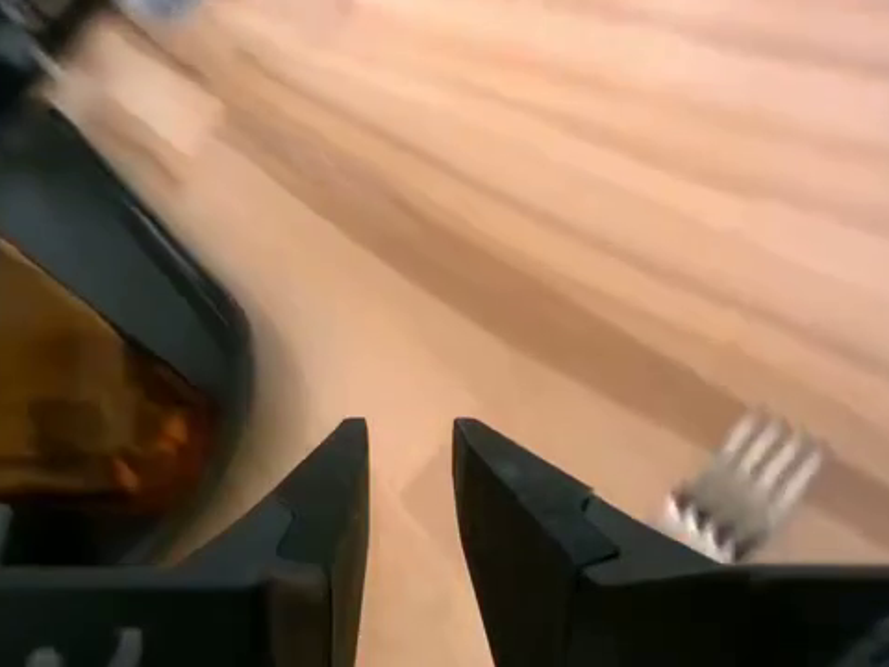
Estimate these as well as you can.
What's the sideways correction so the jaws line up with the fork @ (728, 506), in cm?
9.0 cm right

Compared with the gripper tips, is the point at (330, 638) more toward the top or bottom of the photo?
bottom

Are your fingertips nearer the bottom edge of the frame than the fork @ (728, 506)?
no

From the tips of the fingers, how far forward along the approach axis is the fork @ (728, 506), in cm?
3.9 cm

